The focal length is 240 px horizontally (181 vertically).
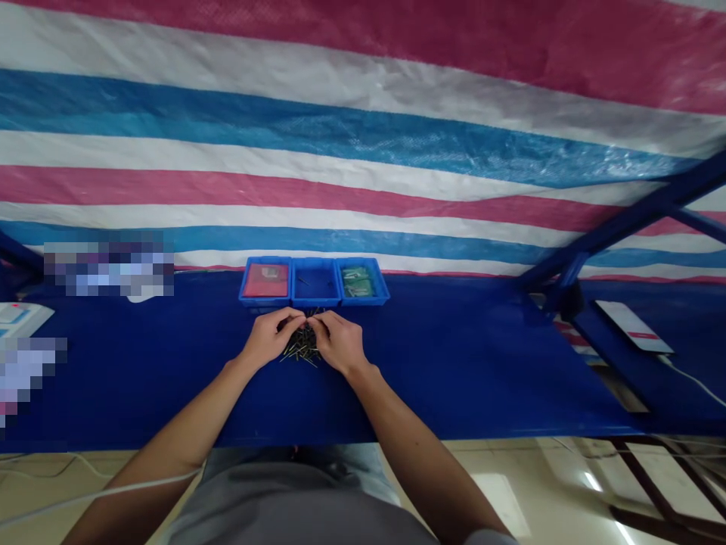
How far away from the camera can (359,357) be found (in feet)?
1.220

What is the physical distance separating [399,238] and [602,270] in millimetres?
551

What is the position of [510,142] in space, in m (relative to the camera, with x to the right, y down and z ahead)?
(0.198, -0.237, 0.364)

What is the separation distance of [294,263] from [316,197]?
0.616 ft

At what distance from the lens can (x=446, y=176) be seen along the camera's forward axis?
39.5 centimetres

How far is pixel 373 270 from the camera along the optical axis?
21.78 inches

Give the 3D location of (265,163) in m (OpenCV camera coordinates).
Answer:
(-0.154, -0.227, 0.352)

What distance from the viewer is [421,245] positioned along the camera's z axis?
0.560 m

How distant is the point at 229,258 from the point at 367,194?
0.346m

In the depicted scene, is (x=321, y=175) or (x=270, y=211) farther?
(x=270, y=211)

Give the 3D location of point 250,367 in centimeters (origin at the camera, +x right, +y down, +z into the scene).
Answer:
(-17.0, 18.9, 33.2)

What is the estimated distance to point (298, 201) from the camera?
1.422 feet

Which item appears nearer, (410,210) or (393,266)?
(410,210)

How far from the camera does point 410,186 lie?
1.333 feet

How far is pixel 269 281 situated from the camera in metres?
0.455

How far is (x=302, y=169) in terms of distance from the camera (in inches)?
14.43

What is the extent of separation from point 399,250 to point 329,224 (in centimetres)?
18.7

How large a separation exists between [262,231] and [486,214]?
447mm

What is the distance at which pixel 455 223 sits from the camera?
52.6 centimetres

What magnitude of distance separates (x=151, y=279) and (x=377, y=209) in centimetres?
46.7
